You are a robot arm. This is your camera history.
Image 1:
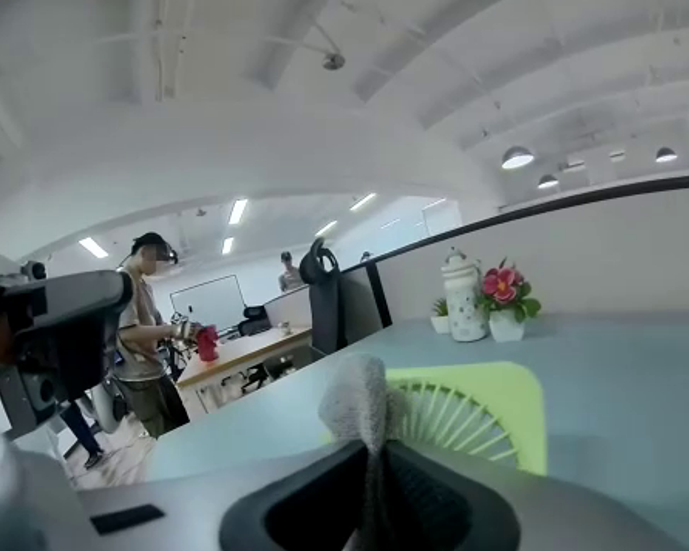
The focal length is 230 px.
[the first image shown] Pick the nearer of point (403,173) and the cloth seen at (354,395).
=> The cloth seen at (354,395)
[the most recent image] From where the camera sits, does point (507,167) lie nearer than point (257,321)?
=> No
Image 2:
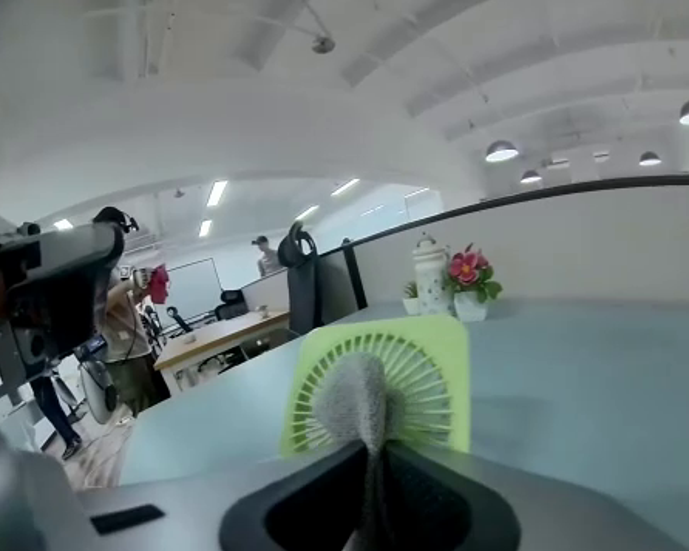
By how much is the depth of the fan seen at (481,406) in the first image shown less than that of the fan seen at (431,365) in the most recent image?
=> 0.03m
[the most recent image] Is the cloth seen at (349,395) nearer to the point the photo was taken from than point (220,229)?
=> Yes
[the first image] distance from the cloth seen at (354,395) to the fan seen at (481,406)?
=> 0.06m
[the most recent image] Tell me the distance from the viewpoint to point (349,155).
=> 3.27m
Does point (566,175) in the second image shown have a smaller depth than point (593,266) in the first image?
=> No
